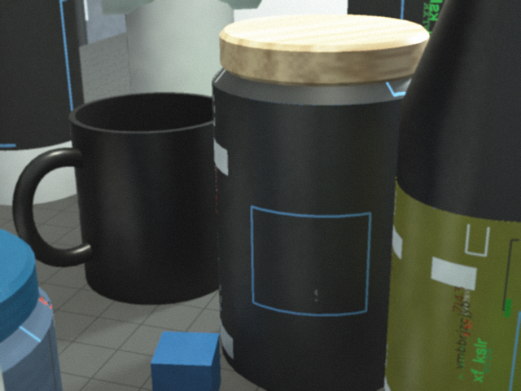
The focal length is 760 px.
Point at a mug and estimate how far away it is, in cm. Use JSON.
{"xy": [136, 197], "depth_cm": 37.4}
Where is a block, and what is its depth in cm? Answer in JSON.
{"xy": [186, 362], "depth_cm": 30.2}
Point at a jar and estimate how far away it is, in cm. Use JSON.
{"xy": [308, 195], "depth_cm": 27.8}
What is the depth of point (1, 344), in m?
0.211
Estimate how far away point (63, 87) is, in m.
0.522
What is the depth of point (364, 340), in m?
0.303
